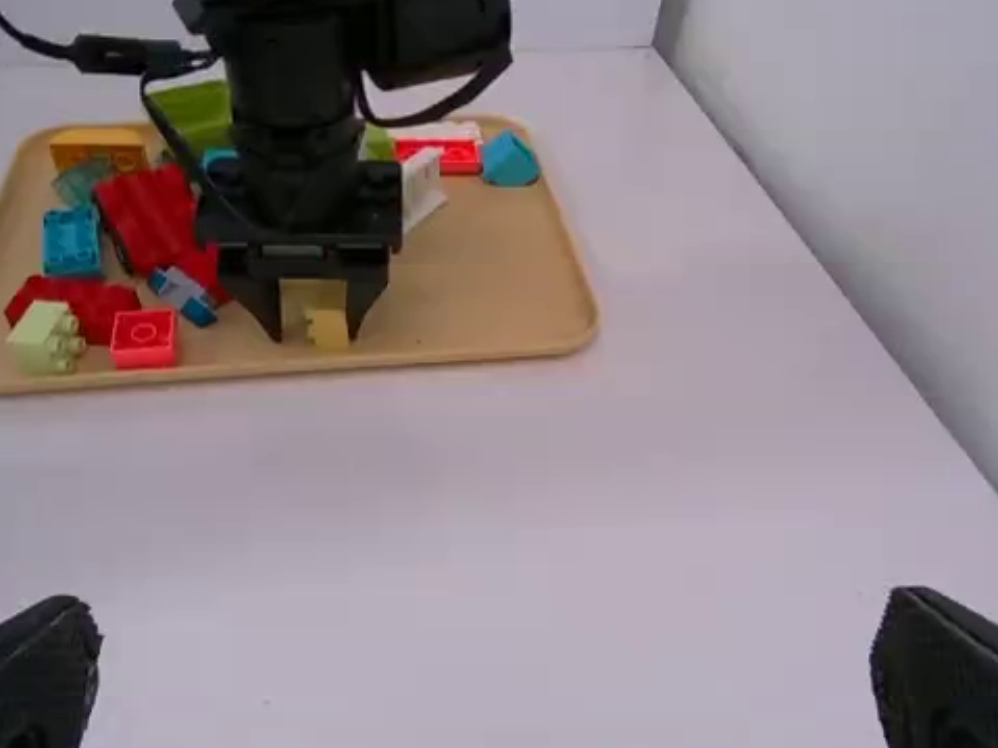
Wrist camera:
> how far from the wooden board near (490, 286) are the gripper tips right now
44.2 cm
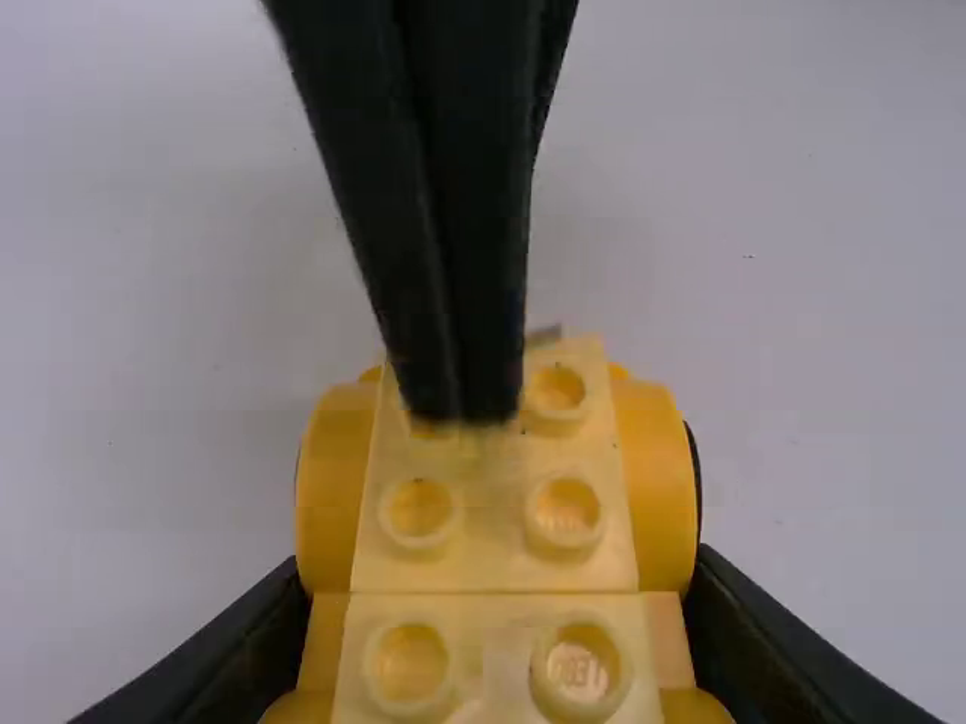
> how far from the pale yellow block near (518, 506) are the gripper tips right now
3.0 cm
